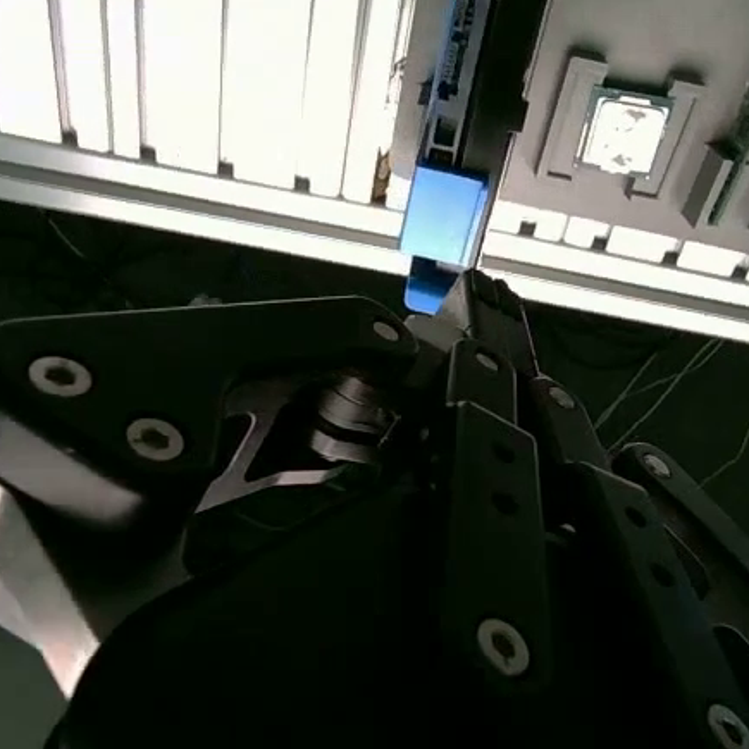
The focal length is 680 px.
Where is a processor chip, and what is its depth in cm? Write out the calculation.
Position in the image: (622, 138)
Endpoints: (610, 173), (636, 95)
Size in the image = sqrt((636 - 610)^2 + (173 - 95)^2) = 82 px
Actual size: about 3.6 cm
Depth = focal length * actual size / size in the image = 680 * 3.6 / 82 = 29.9 cm
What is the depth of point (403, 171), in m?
0.334
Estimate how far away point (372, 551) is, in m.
0.080
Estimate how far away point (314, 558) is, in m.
0.074
